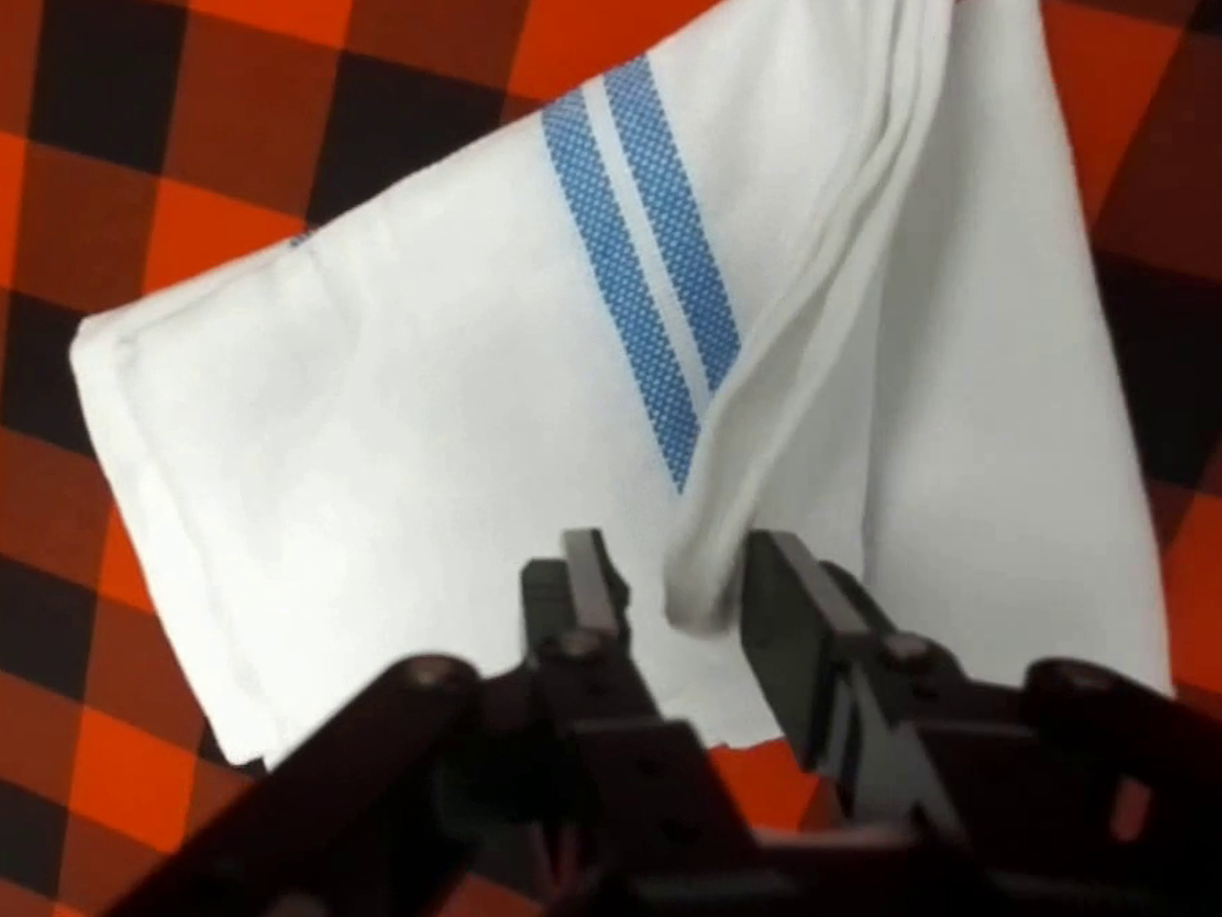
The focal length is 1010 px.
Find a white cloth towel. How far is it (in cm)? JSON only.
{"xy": [711, 315], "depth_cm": 21.3}
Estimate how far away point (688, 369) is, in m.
0.217
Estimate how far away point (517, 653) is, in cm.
24.7
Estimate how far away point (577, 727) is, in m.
0.107
